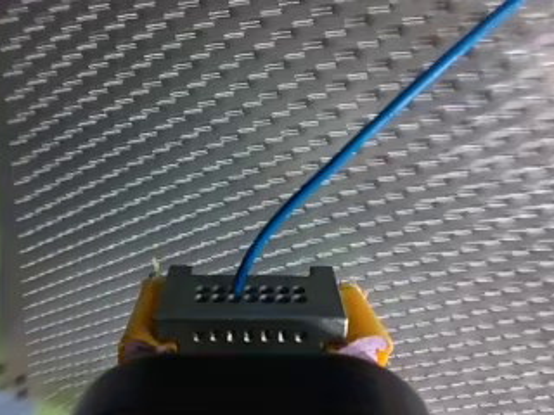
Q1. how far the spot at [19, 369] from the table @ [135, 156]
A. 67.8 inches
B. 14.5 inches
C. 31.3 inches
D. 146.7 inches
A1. B

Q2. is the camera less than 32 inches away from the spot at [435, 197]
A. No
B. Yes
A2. B

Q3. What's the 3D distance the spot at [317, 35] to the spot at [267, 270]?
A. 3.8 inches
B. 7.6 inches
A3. B

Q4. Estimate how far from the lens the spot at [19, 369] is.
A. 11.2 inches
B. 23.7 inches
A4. B

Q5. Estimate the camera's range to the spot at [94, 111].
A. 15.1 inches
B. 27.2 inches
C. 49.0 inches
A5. A

